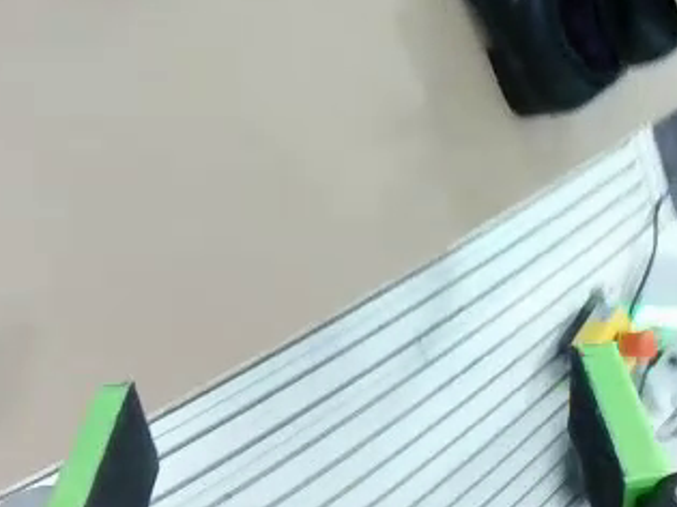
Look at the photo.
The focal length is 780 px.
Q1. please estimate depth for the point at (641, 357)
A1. Around 85.2cm.

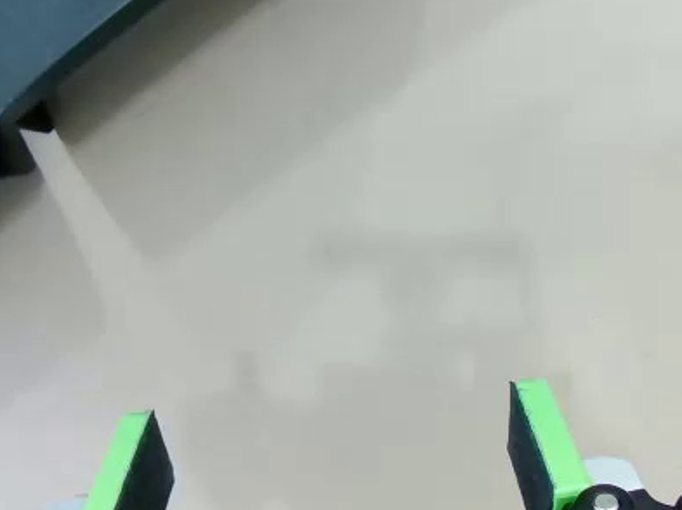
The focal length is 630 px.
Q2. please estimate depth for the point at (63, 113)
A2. Around 27.2cm.

